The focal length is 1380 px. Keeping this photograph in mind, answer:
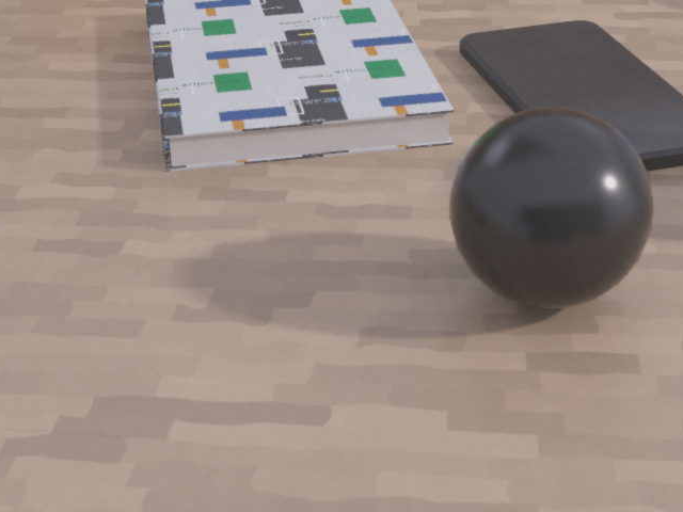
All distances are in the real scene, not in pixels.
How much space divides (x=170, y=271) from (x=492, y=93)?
0.654 feet

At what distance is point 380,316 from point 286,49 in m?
0.206

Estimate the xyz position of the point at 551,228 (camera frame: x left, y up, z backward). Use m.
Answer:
(-0.065, 0.008, -0.425)

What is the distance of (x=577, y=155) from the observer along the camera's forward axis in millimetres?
428

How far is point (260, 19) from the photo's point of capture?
26.15 inches

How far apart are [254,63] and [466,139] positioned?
0.346 ft

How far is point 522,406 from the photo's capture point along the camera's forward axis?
41.9 centimetres

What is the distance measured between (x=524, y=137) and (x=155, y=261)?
0.146m

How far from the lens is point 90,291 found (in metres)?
0.481

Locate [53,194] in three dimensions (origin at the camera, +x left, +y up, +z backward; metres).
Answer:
(0.114, 0.024, -0.546)

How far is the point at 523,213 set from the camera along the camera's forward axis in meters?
0.426

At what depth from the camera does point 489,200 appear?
0.433m

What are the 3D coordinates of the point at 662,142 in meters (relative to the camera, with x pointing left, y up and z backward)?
(-0.129, 0.046, -0.555)

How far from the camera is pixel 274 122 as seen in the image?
562mm

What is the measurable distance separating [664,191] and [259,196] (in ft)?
0.517

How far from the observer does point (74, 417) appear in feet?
1.373

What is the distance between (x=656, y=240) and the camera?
504 mm

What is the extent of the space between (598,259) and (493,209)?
0.036 meters
